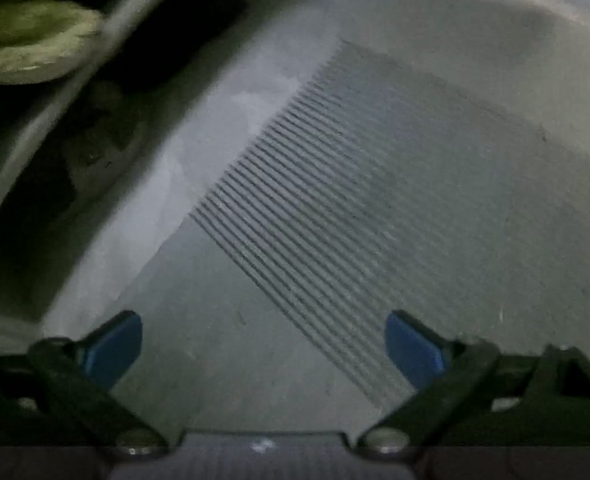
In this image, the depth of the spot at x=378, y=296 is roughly 34.0 centimetres.
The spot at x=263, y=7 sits 61.4 centimetres from the camera.
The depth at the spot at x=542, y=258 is 28.9 centimetres.
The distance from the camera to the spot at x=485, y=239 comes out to 31.5 centimetres.
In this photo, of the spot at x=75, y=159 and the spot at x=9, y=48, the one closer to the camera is the spot at x=9, y=48.
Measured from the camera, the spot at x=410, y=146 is 38.2 centimetres away.
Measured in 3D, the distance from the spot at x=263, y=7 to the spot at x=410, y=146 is 40.1 centimetres.
